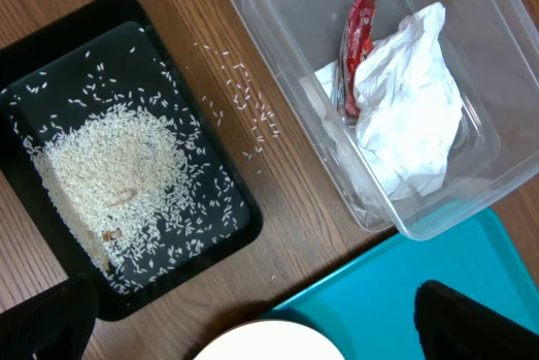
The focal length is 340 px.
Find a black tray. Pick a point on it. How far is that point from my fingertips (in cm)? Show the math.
Where the fingertips would meet: pixel (255, 294), depth ≈ 9.5 cm
Black tray: pixel (7, 70), depth ≈ 32.6 cm
Ahead = object depth - fingertip depth = 32.6 - 9.5 = 23.1 cm
Right of the fingertips ≈ -24.6 cm
Down from the fingertips ≈ -13.8 cm
Straight-line distance = √(ahead² + right² + down²) = √(23.1² + (-24.6)² + (-13.8)²) = 36.5 cm
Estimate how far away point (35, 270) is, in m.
0.34
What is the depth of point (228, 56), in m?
0.36
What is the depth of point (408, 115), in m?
0.33
